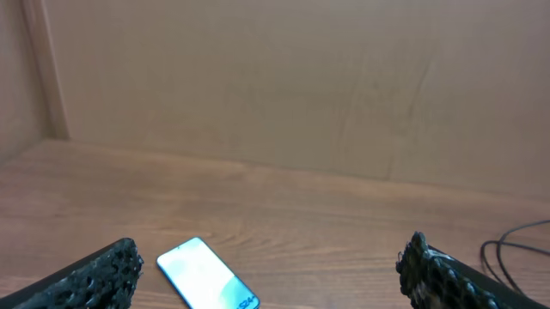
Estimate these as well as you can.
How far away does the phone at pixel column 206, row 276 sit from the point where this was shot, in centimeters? 39.7 cm
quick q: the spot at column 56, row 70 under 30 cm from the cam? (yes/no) No
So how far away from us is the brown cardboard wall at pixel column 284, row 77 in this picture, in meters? 0.618 m
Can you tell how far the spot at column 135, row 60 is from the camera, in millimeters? 606 mm
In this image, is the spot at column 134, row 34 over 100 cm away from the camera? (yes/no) No
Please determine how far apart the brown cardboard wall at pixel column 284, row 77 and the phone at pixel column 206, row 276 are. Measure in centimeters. 42.6 cm
